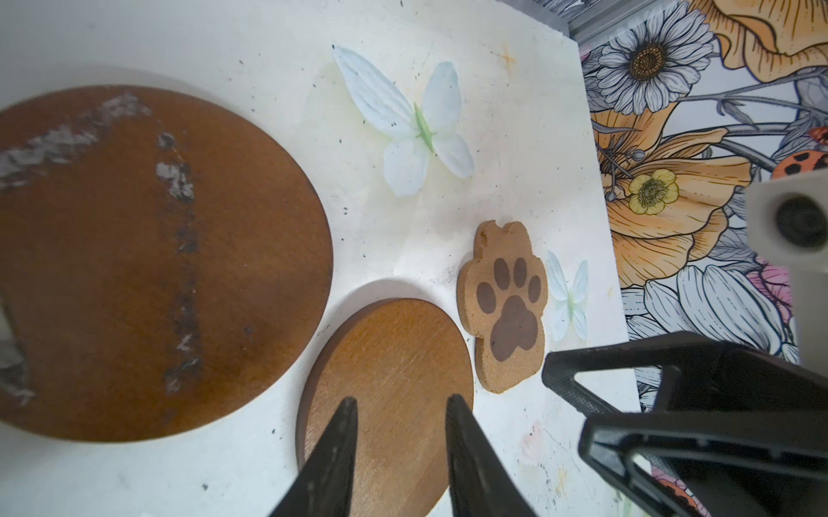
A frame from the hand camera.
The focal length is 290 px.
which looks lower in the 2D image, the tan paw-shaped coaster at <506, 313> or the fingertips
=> the fingertips
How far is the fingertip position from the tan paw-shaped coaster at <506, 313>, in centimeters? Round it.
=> about 15 cm
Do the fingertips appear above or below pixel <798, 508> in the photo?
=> above
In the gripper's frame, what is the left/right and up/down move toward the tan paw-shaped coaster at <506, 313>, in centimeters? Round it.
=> 8 cm to the right, 5 cm down
